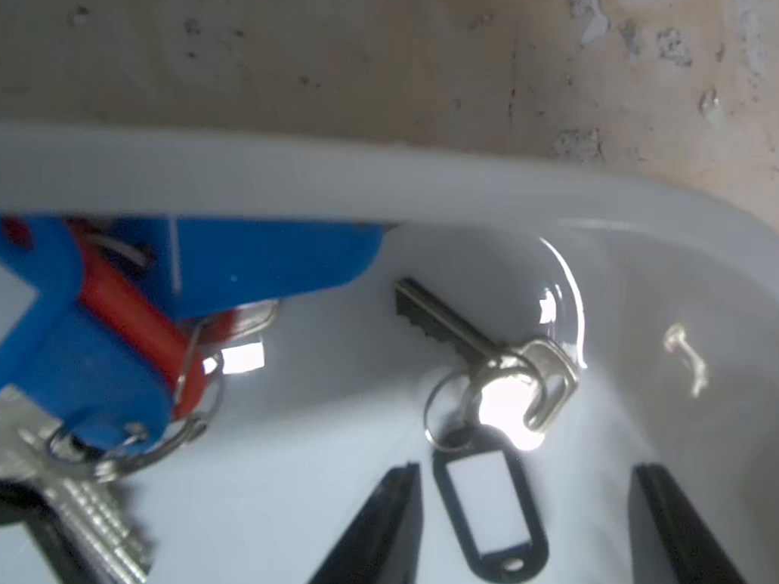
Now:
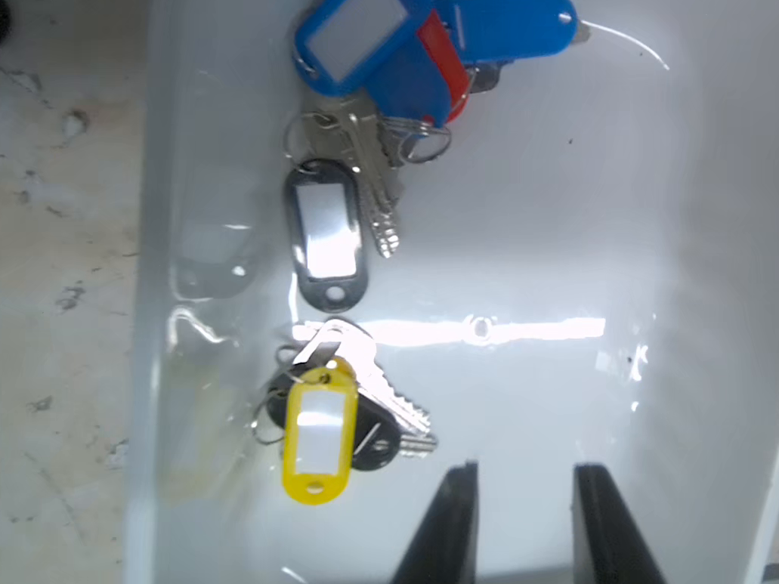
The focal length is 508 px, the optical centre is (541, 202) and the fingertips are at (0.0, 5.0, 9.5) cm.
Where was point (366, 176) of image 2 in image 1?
[63, 497]
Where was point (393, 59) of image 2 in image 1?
[46, 344]
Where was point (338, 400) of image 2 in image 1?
out of view
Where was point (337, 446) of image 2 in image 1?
out of view
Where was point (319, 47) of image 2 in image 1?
out of view
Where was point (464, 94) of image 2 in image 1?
[187, 371]
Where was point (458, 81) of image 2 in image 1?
[172, 356]
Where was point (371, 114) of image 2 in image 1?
[44, 417]
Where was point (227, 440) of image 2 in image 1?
out of view
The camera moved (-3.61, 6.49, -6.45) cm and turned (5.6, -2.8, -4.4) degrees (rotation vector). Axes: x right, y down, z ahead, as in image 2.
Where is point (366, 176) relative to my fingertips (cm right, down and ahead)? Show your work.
Same point in image 1: (63, 497)
Lens distortion: small
Corrected for the turn = (63, 497) rotated by (-5.6, 2.8, 4.4) degrees = (59, 513)
Shift in y = 513 − 176 = 337 px
Pixels from centre = 513 − 202 = 311 px
Depth = (focal length × move down − pixels from centre × move ahead) ÷ shift = (508 × 6.49 − 311 × (-6.45)) ÷ 337 = (3296.92 − (-2005.95)) ÷ 337 = 5302.87 ÷ 337 = 15.7 cm
Right of the camera = (x − centre x) × depth ÷ focal length = (366 − 541) × 15.7 ÷ 508 = -5.4 cm
Down from the camera = (y − centre y) × depth ÷ focal length = (176 − 202) × 15.7 ÷ 508 = -0.8 cm
From the fingertips = (right, down, depth) − fingertips = (-5.4, -0.8, 15.7) − (0.0, 5.0, 9.5) = (-5.4, -5.8, 6.2) cm
If I closed now, would that point be between the fingertips? no
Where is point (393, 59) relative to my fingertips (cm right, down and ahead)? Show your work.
Same point in image 1: (46, 344)
Lens distortion: small
Corrected for the turn = (46, 344) rotated by (-5.6, 2.8, 4.4) degrees = (68, 354)
Shift in x = 68 − 393 = -325 px
Pixels from centre = 68 − 541 = -473 px
Depth = (focal length × move right − pixels from centre × move ahead) ÷ shift = (508 × (-3.61) − (-473) × (-6.45)) ÷ (-325) = (-1833.88 − 3050.85) ÷ (-325) = -4884.73 ÷ (-325) = 15.0 cm
Right of the camera ≈ -4.4 cm
Down from the camera ≈ -4.0 cm
From the fingertips = (right, down, depth) − fingertips = (-4.4, -4.0, 15.0) − (0.0, 5.0, 9.5) = (-4.4, -9.0, 5.5) cm
If I closed now, would that point be between the fingertips? no
